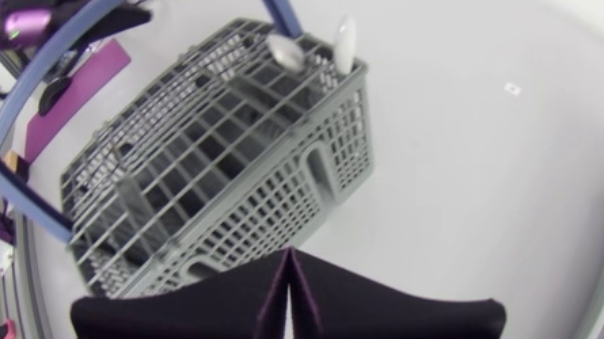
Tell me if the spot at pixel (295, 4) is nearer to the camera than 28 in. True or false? true
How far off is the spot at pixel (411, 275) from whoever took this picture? Estimated at 21.6 cm.
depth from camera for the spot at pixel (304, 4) I'd estimate 46.8 cm.
